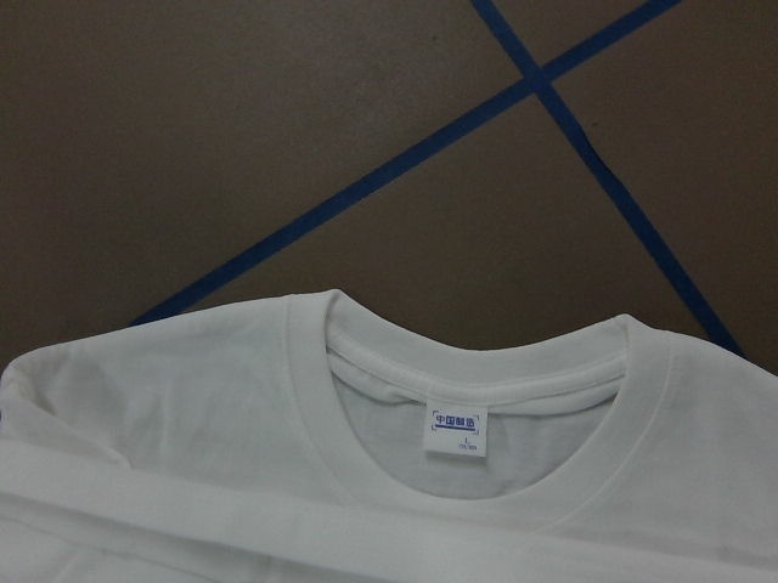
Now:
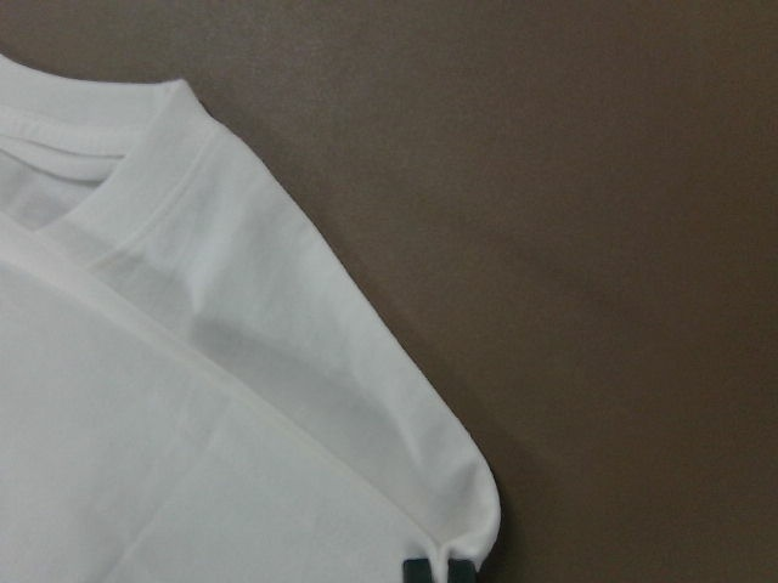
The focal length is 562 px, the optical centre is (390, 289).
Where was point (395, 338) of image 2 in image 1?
out of view
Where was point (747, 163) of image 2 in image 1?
out of view
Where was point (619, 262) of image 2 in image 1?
out of view
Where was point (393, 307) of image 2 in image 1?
out of view
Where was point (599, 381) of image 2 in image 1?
out of view
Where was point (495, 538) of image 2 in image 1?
out of view
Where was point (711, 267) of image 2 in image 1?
out of view
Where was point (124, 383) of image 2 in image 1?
out of view
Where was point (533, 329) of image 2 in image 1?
out of view
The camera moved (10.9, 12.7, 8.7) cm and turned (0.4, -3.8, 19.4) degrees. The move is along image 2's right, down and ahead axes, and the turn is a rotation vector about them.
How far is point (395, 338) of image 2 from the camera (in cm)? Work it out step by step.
Match in image 1: out of view, so can't triangulate
Depth ≈ 17.3 cm
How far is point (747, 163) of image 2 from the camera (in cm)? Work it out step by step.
Match in image 1: out of view, so can't triangulate
Depth ≈ 16.3 cm
